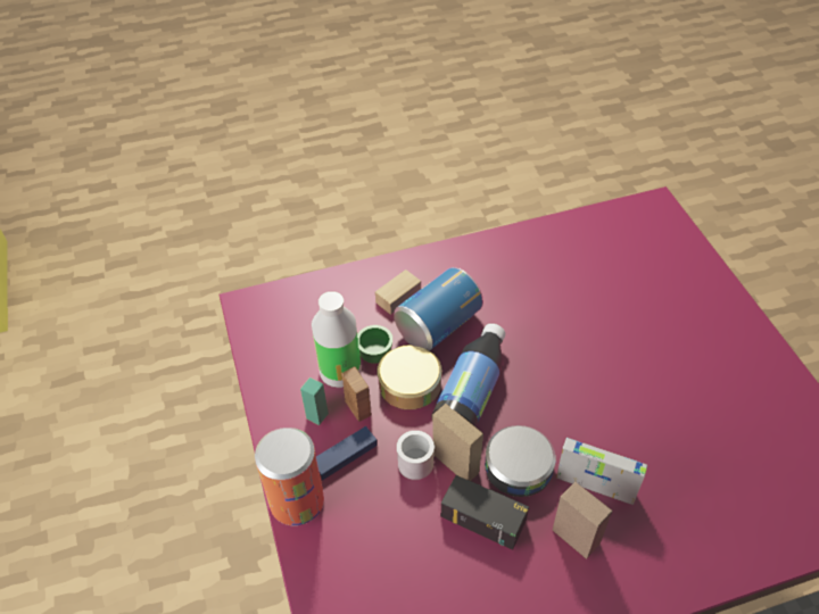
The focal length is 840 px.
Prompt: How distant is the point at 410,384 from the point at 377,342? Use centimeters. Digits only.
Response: 11

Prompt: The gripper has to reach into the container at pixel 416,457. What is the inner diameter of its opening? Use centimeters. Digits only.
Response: 4

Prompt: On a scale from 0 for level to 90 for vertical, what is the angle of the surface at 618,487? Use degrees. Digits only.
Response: 90

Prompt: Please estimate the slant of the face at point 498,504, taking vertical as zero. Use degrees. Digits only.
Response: 90

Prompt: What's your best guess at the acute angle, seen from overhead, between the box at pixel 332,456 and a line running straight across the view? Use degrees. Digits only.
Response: 36

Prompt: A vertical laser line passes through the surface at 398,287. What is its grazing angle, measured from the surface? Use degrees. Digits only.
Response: 89

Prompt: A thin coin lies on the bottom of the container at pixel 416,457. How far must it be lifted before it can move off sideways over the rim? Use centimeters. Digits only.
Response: 3

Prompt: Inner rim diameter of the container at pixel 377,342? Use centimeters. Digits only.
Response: 4

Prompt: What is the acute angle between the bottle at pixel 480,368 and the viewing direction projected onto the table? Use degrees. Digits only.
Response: 25

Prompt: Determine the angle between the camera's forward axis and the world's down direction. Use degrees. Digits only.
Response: 40

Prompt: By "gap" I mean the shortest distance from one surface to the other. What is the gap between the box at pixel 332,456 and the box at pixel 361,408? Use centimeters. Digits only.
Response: 2

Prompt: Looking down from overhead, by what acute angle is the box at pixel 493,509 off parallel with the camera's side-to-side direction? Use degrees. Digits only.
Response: 27

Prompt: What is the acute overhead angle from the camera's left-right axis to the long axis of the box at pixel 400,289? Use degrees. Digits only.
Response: 44

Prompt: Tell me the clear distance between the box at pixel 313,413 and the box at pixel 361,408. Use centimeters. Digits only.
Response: 3

